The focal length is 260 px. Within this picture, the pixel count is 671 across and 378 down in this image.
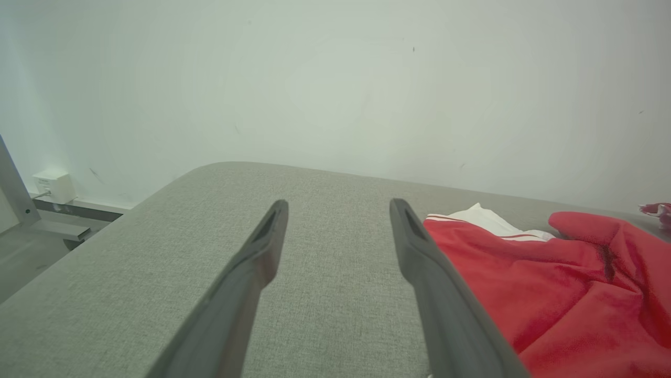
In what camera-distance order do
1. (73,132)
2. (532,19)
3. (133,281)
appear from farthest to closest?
(73,132)
(532,19)
(133,281)

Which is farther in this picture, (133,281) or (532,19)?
(532,19)

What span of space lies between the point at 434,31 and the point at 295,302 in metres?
0.597

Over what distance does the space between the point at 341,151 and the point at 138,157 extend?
22.84 inches

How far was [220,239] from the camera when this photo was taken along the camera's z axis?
0.293m

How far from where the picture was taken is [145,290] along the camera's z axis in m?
0.230

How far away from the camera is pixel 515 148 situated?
62.1 centimetres

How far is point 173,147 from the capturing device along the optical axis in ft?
2.236

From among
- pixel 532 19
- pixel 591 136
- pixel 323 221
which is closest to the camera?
pixel 323 221

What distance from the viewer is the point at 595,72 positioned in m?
0.536

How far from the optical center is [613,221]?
0.284 meters

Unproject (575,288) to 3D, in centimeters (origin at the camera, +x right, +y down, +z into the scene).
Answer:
(25.4, 9.5, 25.5)

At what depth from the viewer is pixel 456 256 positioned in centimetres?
28.4

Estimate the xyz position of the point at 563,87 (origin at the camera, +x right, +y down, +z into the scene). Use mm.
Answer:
(523, -255, 555)

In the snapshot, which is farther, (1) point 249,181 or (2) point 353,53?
(2) point 353,53

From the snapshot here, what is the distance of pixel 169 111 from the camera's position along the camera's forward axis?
64.0 centimetres

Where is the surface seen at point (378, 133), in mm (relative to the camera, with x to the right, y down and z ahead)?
(107, -164, 630)

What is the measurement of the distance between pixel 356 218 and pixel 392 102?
14.66 inches

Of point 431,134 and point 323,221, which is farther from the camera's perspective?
point 431,134

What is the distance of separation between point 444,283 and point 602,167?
0.871 m

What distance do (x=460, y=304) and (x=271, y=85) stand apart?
2.103 ft

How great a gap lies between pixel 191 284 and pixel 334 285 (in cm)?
13.7

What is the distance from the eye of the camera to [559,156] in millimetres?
622
